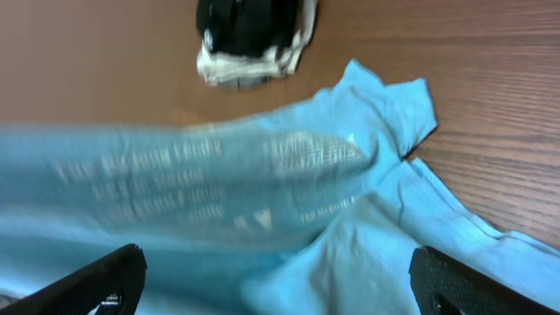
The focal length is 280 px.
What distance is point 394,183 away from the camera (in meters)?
0.33

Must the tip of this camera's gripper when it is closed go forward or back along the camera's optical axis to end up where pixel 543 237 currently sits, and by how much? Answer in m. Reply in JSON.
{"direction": "forward", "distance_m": 0.142}

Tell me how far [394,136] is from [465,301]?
0.932ft

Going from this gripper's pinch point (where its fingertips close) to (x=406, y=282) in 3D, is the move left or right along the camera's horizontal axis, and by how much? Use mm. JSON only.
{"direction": "right", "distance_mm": 122}

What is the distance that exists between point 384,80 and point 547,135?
180mm

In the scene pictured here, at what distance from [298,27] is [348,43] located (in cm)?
9.8

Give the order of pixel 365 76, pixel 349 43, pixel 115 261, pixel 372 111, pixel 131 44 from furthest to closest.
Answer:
pixel 131 44, pixel 349 43, pixel 365 76, pixel 372 111, pixel 115 261

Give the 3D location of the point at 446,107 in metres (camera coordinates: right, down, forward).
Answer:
(0.189, -0.055, 0.315)

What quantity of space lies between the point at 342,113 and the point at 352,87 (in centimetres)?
4.3

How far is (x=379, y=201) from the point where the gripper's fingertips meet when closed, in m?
0.26

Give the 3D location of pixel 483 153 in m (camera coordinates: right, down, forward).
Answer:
(0.205, -0.003, 0.280)

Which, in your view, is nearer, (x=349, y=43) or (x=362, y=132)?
(x=362, y=132)

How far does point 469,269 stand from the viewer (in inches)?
2.92

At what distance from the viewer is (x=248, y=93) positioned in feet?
1.95

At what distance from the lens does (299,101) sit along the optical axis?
1.579 ft

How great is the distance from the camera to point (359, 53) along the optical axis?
16.41 inches

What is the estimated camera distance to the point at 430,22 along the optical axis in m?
0.35

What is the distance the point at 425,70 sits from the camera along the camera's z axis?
13.44 inches

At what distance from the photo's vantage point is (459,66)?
12.37 inches

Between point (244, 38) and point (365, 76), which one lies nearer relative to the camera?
point (365, 76)

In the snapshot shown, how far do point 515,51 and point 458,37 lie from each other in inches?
2.36

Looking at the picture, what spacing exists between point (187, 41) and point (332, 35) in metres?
0.53

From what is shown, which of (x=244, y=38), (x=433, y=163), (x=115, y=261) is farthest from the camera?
(x=244, y=38)

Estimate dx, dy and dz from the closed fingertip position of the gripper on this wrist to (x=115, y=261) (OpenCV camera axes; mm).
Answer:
(-45, -5, -16)

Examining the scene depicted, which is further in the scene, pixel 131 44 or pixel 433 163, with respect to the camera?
pixel 131 44

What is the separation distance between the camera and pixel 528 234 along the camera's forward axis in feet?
0.80

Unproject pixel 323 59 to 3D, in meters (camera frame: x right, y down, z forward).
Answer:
(0.075, -0.158, 0.464)
